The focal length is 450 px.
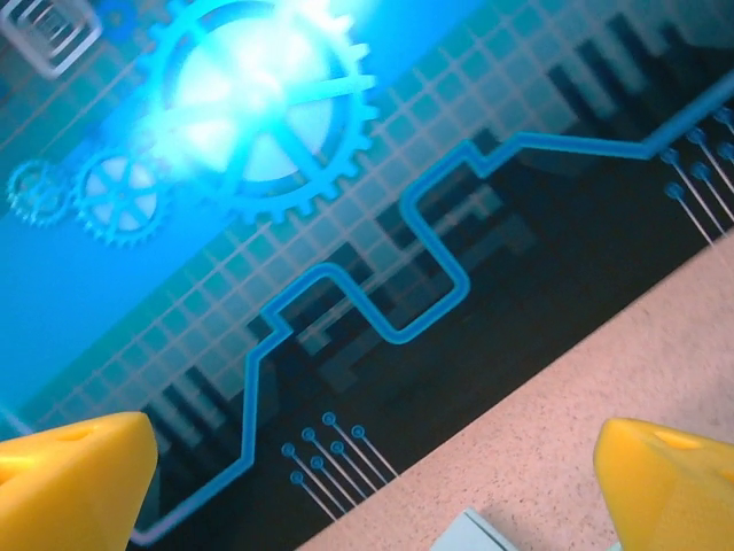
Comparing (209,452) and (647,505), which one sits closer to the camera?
(647,505)

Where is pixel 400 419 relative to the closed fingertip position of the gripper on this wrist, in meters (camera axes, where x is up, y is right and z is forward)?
(-0.160, 0.044, 0.505)

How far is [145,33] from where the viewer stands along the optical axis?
0.52 m

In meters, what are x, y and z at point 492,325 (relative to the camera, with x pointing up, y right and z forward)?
(-0.065, 0.162, 0.574)

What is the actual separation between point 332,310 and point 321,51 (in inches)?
12.36

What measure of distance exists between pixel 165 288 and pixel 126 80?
0.26 m

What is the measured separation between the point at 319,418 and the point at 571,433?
1.024ft

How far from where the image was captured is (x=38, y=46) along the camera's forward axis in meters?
0.53

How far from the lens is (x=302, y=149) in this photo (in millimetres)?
545

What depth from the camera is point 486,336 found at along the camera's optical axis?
577mm

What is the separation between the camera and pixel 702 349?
1.404ft

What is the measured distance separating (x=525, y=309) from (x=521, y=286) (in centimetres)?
3.1

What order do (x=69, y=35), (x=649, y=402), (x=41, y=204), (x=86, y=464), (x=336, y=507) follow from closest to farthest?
(x=86, y=464)
(x=649, y=402)
(x=69, y=35)
(x=41, y=204)
(x=336, y=507)

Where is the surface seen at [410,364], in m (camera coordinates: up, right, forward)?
(-0.117, 0.056, 0.586)

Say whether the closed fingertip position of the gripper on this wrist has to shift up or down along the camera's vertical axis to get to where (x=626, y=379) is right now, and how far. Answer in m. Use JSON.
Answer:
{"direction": "down", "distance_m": 0.075}

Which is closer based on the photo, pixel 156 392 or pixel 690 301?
pixel 690 301

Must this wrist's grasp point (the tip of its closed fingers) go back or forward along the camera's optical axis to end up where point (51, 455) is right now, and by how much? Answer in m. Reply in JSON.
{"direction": "back", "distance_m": 0.022}

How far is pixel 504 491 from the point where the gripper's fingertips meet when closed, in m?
0.43

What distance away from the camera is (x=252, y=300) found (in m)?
0.58

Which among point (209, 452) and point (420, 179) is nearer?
point (420, 179)

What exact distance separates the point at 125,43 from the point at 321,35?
0.23 m

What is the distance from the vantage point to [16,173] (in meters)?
0.55

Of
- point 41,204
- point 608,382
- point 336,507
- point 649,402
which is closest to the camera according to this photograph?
point 649,402

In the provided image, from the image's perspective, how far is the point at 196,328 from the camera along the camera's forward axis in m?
0.58

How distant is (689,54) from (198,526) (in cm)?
88.0

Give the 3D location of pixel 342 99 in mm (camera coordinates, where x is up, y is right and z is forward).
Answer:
(210, -29, 533)

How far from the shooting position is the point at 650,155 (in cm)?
53.5
